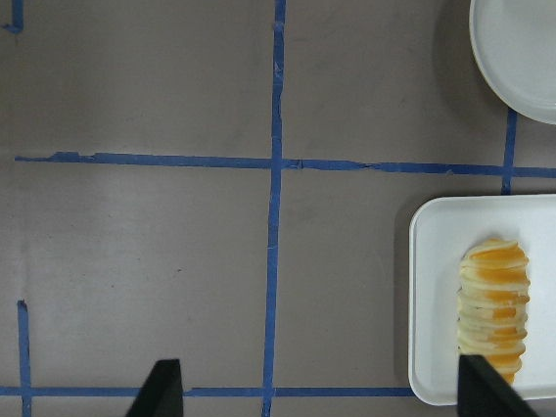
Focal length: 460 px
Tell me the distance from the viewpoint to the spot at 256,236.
458 millimetres

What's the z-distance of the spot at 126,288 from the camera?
457 millimetres

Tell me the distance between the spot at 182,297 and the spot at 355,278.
177 millimetres

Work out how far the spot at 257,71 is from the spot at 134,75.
117 millimetres

